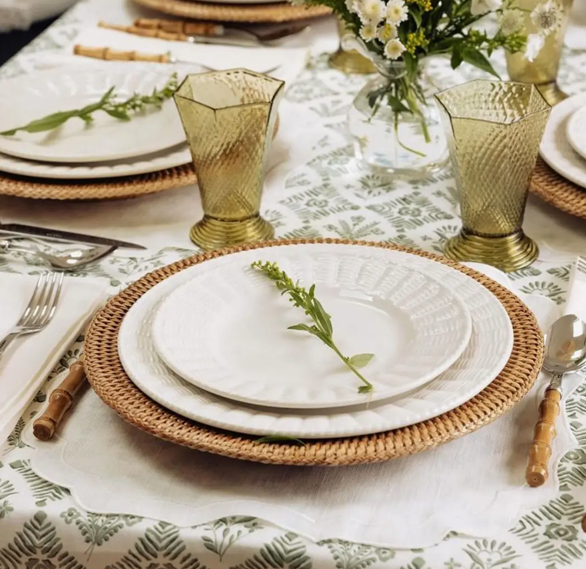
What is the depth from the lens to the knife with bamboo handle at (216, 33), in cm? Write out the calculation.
Opposite edges: (100, 26), (301, 32)
Actual size across the line of sight ≈ 37.3 cm
Size in pixels = √((301 - 100)² + (32 - 26)²) = 201 px
Focal length ≈ 900 px
Distance from the camera = focal length · actual size / size in pixels = 900 · 37.3 / 201 = 167.0 cm
